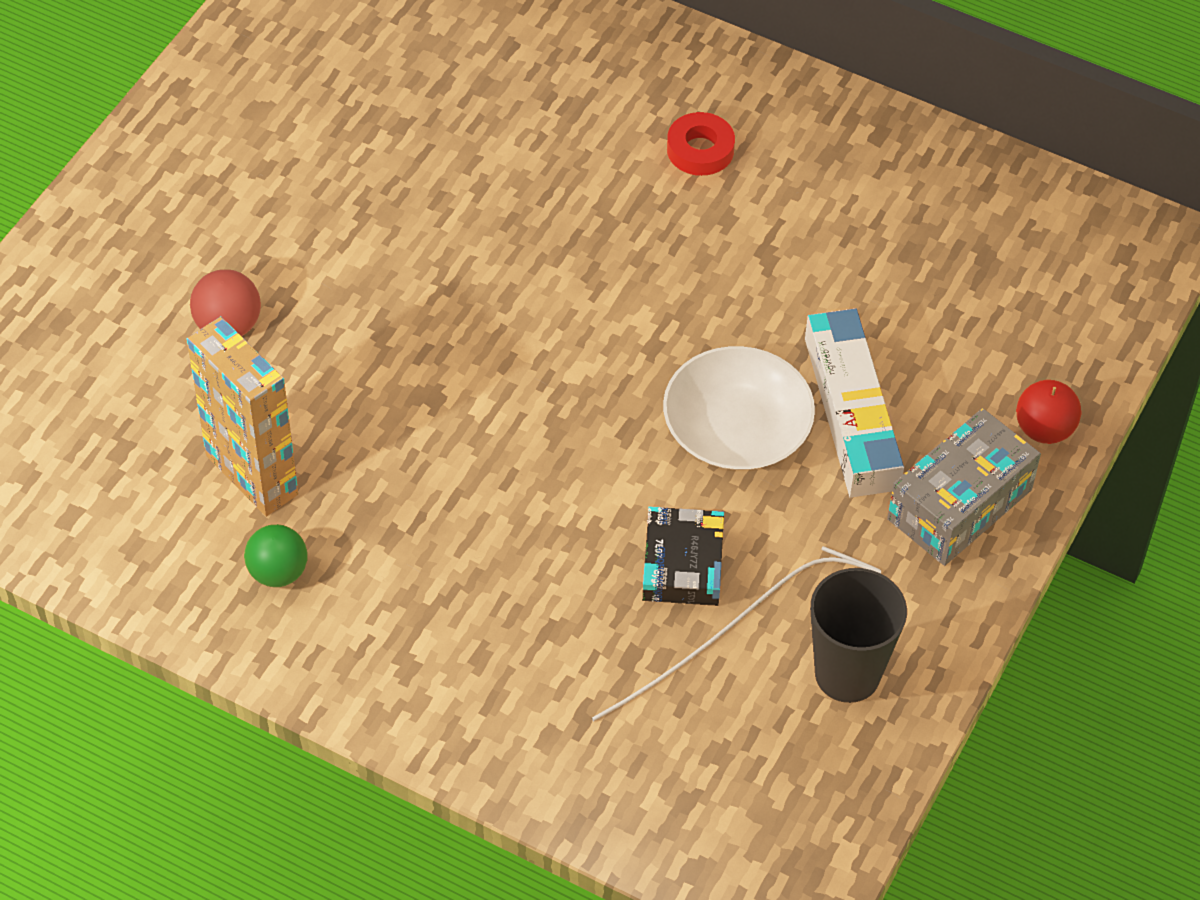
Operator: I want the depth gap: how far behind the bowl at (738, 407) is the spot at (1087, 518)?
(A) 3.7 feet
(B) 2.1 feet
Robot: B
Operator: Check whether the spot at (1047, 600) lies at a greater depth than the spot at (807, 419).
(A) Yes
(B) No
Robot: A
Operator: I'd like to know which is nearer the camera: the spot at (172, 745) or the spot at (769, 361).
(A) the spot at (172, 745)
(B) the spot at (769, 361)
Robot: B
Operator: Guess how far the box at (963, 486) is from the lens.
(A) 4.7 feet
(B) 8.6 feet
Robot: B
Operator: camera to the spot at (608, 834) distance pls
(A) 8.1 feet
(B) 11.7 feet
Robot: A
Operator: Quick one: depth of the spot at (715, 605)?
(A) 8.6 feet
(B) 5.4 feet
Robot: A
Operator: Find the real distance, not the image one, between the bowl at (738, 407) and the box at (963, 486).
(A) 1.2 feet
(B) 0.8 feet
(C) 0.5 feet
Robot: B
